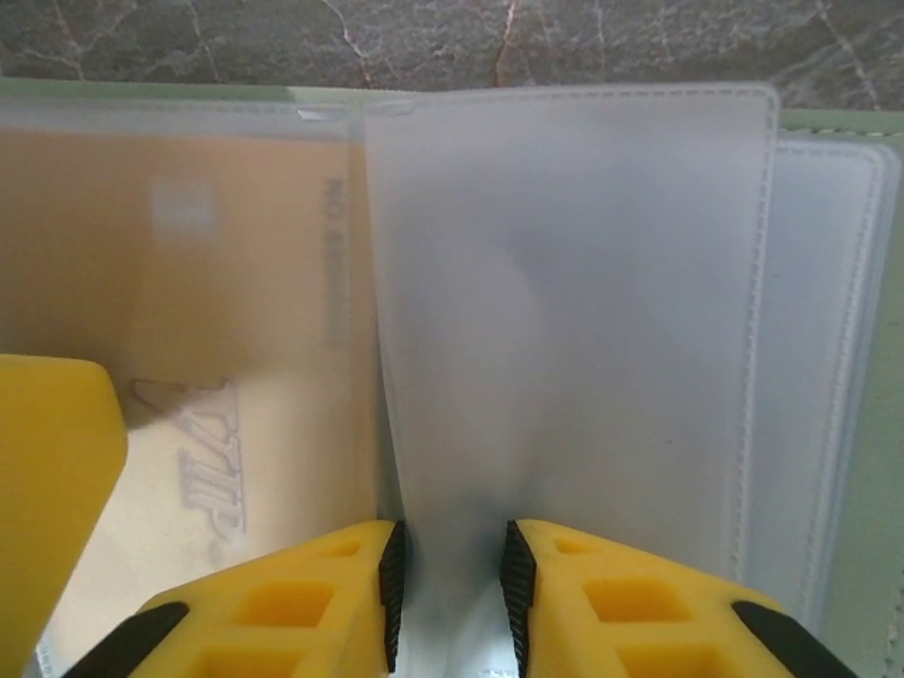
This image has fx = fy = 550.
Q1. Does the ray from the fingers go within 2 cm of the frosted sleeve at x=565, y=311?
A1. No.

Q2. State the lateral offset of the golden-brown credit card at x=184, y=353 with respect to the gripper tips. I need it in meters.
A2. Left: 0.045 m.

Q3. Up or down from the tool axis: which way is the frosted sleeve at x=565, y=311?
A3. Up.

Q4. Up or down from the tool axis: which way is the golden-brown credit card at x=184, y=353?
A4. Up.

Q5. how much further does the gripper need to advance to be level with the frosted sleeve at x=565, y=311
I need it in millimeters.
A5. 7 mm.

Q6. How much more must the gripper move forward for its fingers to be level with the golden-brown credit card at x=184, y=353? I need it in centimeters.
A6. 1.1 cm.

